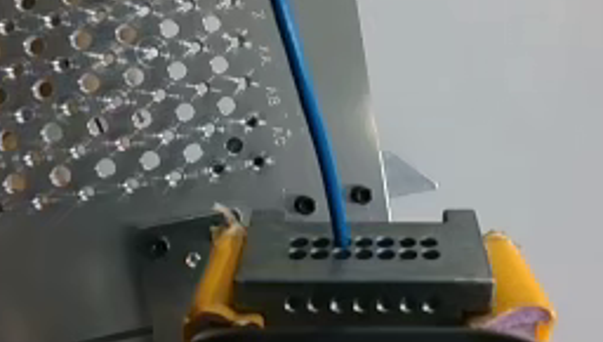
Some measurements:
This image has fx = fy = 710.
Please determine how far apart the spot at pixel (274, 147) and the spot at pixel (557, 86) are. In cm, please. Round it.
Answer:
About 17cm
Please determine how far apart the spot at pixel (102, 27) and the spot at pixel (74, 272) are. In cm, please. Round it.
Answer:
About 11cm
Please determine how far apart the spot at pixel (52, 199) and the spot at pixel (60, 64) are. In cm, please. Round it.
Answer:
About 6cm
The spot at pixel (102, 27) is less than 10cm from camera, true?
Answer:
No
